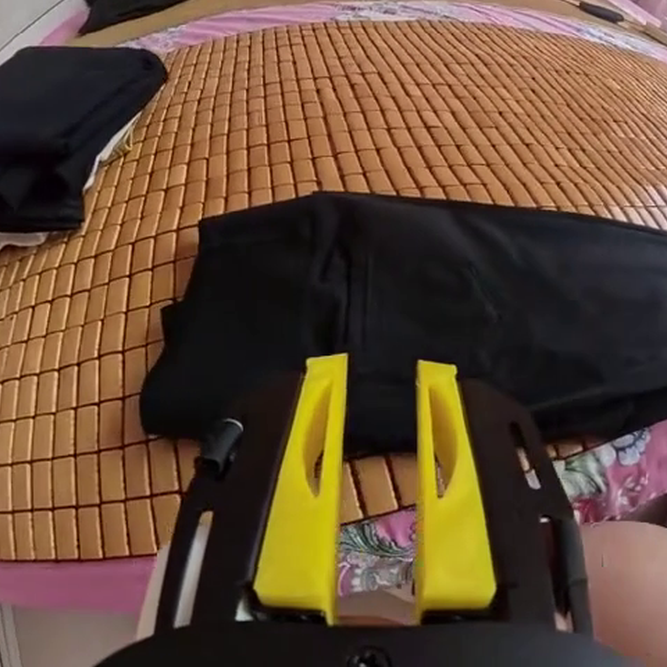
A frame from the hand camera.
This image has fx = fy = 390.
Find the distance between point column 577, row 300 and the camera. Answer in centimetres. approximately 33 centimetres
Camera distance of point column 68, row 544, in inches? approximately 10 inches
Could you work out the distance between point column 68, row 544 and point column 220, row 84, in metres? approximately 0.68 metres
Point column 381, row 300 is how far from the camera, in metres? approximately 0.33 metres
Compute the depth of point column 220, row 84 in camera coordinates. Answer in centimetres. approximately 58 centimetres
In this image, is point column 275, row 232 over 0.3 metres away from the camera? yes
